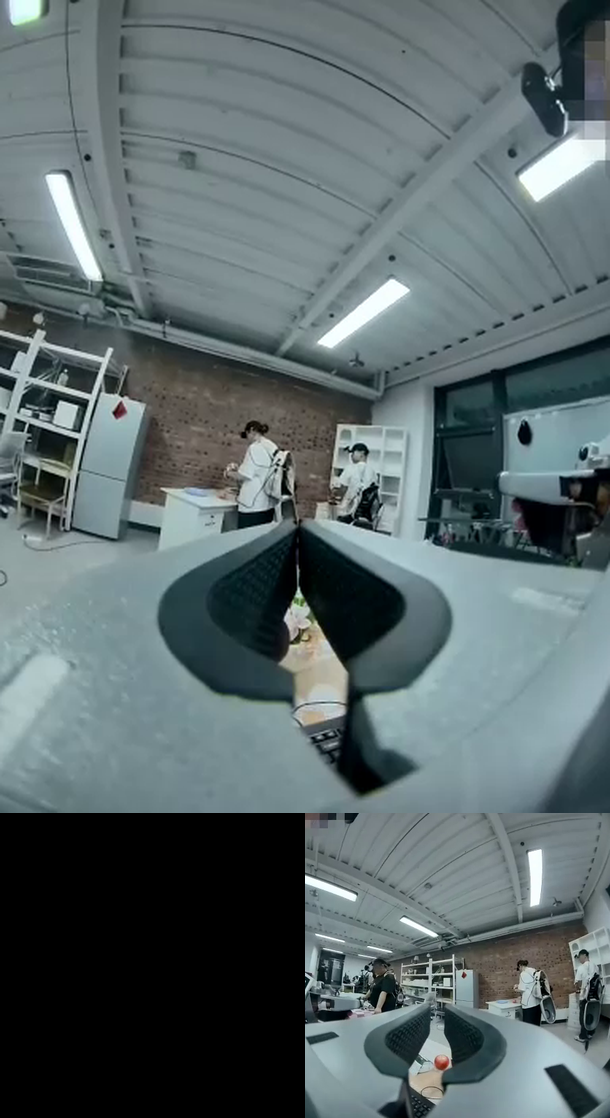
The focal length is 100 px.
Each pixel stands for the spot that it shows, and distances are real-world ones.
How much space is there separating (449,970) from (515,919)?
2.859m

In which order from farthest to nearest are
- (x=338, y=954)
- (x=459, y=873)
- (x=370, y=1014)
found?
(x=338, y=954)
(x=459, y=873)
(x=370, y=1014)

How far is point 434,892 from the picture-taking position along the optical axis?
5.890 ft

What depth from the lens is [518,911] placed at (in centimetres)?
223.2

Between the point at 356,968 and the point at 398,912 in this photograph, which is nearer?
the point at 398,912

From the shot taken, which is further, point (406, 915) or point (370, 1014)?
point (406, 915)

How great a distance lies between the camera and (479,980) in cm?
348.5

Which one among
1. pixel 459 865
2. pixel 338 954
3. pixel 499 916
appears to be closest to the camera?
pixel 459 865

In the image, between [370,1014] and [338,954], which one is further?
[338,954]

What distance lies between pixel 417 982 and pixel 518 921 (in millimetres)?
4124

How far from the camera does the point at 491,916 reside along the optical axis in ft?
9.194

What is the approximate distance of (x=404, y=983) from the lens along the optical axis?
4565mm

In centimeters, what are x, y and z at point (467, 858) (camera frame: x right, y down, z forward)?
(22.2, -158.4, 113.0)

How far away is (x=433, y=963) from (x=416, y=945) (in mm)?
1212

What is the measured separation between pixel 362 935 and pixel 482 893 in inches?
184.14

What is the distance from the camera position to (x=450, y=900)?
207.7 cm

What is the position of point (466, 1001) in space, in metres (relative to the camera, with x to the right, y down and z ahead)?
(0.258, 1.005, 2.954)

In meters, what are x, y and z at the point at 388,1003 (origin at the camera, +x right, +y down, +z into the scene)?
(-0.951, 0.568, 1.263)

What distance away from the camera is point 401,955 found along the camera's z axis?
518.0cm

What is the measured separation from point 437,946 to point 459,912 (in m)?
2.005

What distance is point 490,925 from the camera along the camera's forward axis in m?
3.289

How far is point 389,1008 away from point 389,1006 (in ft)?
0.074

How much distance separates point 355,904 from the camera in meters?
1.584
